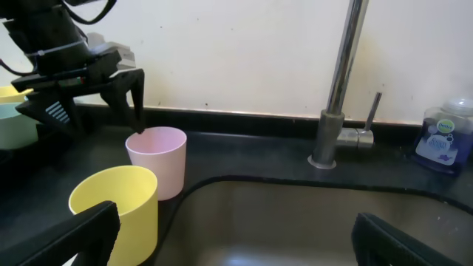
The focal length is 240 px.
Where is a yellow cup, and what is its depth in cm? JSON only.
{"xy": [123, 185], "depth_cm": 26.1}
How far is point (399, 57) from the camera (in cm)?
44.8
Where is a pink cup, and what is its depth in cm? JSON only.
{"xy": [157, 146], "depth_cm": 34.0}
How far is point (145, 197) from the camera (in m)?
0.261
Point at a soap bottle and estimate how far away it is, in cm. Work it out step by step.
Position in the image: (444, 141)
Edge pixels: (435, 169), (458, 98)
Size in the image = sqrt((458 - 435)^2 + (169 - 98)^2) = 75 px
Real size: about 12.7 cm
Distance = focal length * real size / size in the image = 240 * 12.7 / 75 = 40.6 cm
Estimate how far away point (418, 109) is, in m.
0.488
